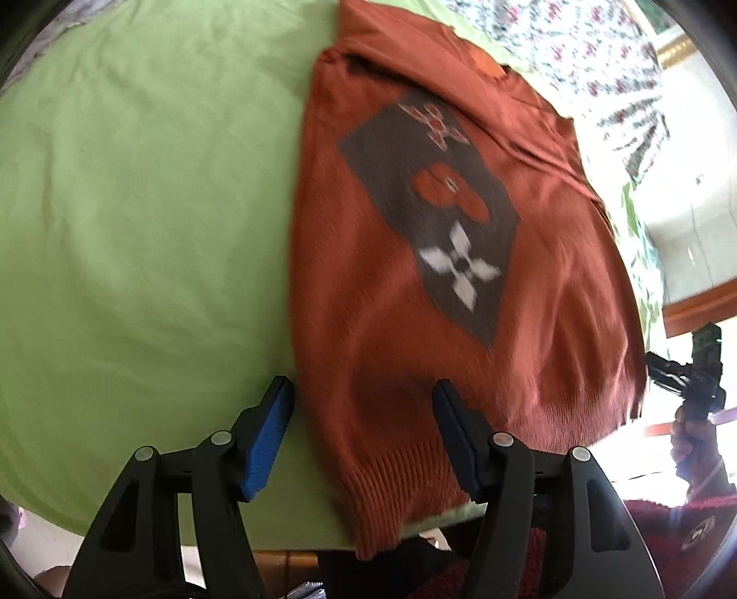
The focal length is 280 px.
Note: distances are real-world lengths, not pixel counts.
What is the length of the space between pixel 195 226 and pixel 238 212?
24 mm

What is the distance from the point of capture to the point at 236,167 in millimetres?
137

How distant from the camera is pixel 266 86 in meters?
0.15

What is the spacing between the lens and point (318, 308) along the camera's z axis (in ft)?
0.43

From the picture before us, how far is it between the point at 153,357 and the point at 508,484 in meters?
0.14

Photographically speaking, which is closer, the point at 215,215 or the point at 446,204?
the point at 215,215

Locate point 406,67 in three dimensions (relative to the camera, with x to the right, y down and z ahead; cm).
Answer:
(3.7, -20.7, 17.5)

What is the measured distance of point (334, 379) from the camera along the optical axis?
123mm

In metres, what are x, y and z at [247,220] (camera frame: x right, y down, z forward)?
(-0.060, -0.047, 0.134)

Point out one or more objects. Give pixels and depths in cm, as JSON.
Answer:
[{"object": "grey panel", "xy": [429, 203], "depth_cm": 16.7}, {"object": "orange sweater", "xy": [369, 277], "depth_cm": 14.1}, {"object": "lime-green sheet", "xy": [138, 208], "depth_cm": 10.8}]

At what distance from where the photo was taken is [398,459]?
118 mm

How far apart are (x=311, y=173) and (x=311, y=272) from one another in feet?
0.20

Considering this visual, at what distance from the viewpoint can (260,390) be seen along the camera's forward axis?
119mm

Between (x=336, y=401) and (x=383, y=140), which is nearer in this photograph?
(x=336, y=401)

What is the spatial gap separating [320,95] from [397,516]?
10.42 inches

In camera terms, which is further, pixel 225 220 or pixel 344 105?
pixel 344 105

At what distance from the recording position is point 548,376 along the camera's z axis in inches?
7.08

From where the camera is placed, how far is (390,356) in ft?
0.44
